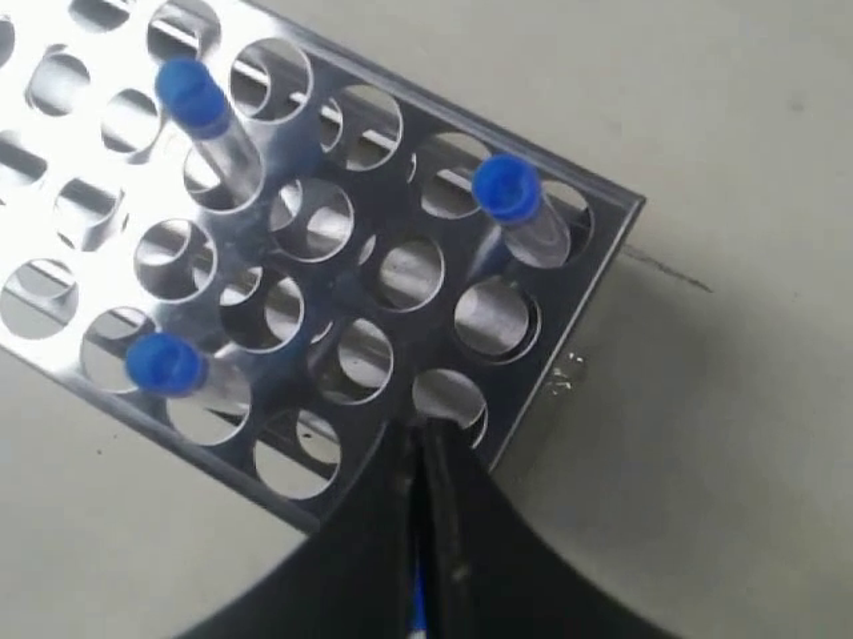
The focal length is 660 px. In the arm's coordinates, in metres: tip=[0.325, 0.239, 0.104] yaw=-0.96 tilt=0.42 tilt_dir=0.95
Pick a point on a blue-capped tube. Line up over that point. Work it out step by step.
Blue-capped tube: at (191, 93)
Where the gripper would land: (465, 390)
Offset right in the picture ≈ -0.049 m
Offset up in the picture ≈ 0.072 m
Picture right, in the arm's axes = (cos(yaw), sin(yaw)) = (cos(-0.96), sin(-0.96)) = (0.574, -0.819)
Picture up, in the arm's axes = (-sin(yaw), cos(yaw)) = (0.819, 0.574)
Move = offset right × picture right + offset up × picture up = -0.049 × (0.574, -0.819) + 0.072 × (0.819, 0.574) = (0.031, 0.081) m
Goal = tip + move = (0.325, 0.239) + (0.031, 0.081) = (0.356, 0.320) m
Distance to move = √(0.031² + 0.081²) = 0.087 m
Lined up before moving (within 0.02 m)? 0.087 ≥ 0.02, so no
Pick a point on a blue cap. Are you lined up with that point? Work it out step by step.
Blue cap: at (508, 185)
Where the gripper would land: (465, 390)
Offset right in the picture ≈ 0.016 m
Offset up in the picture ≈ 0.052 m
Picture right, in the arm's axes = (cos(yaw), sin(yaw)) = (cos(-0.96), sin(-0.96)) = (0.574, -0.819)
Picture up, in the arm's axes = (-sin(yaw), cos(yaw)) = (0.819, 0.574)
Move = offset right × picture right + offset up × picture up = 0.016 × (0.574, -0.819) + 0.052 × (0.819, 0.574) = (0.052, 0.017) m
Goal = tip + move = (0.325, 0.239) + (0.052, 0.017) = (0.377, 0.256) m
Distance to move = √(0.052² + 0.017²) = 0.055 m
Lined up (within 0.02 m)? 0.055 ≥ 0.02, so no
